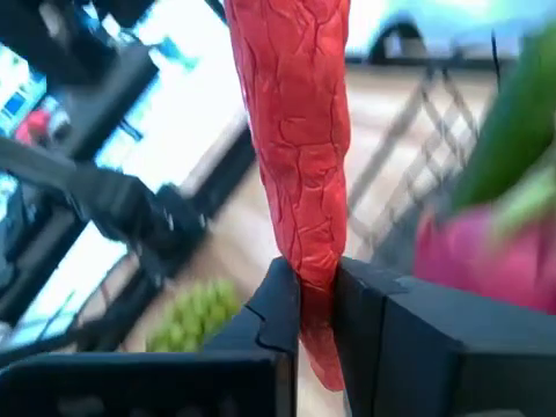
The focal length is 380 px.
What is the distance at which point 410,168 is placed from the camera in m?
0.40

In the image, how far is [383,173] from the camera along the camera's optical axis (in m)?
0.42

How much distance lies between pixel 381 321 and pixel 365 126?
43.8 cm

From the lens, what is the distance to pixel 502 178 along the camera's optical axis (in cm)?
24.4

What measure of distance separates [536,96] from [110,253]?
2.353ft

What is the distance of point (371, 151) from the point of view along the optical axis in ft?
1.48

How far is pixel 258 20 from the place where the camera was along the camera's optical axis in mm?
72

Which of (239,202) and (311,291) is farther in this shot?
(239,202)

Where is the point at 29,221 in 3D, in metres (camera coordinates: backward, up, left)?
(-0.860, -0.031, 0.575)

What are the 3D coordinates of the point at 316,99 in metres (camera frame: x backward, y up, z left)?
(-0.078, 0.023, -0.008)

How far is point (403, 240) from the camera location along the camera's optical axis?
14.18 inches

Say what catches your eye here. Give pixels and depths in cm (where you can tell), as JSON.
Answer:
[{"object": "short stub", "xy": [326, 365]}, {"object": "chili", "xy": [292, 105], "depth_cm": 7.9}]

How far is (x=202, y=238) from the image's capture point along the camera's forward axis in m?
0.57

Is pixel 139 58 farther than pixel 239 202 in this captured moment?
Yes

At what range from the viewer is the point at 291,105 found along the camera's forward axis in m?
0.08

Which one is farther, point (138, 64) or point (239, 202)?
point (138, 64)

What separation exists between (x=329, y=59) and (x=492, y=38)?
437 mm

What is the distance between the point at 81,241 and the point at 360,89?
0.69 meters
